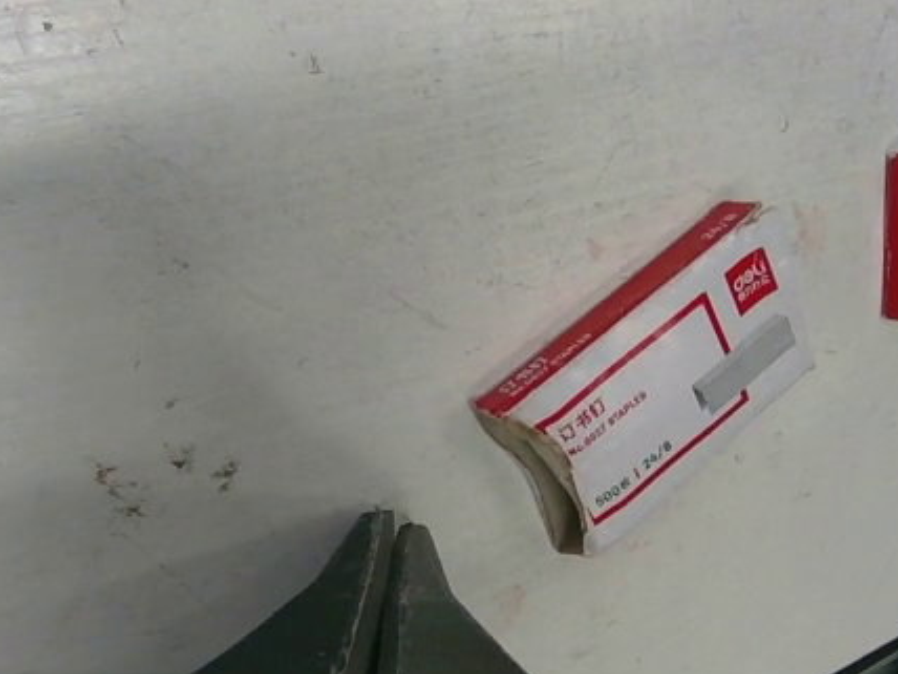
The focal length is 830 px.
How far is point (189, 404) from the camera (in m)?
0.131
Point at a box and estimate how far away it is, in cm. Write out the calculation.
Position in the image: (661, 372)
Opposite edges: (531, 482), (790, 275)
Span in the image = sqrt((790 - 531)**2 + (482 - 275)**2) = 332 px
Actual span ~ 6.5 cm
Depth = focal length * actual span / span in the image = 830 * 6.5 / 332 = 16.2 cm
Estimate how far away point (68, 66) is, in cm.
11.1
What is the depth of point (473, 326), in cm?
14.9
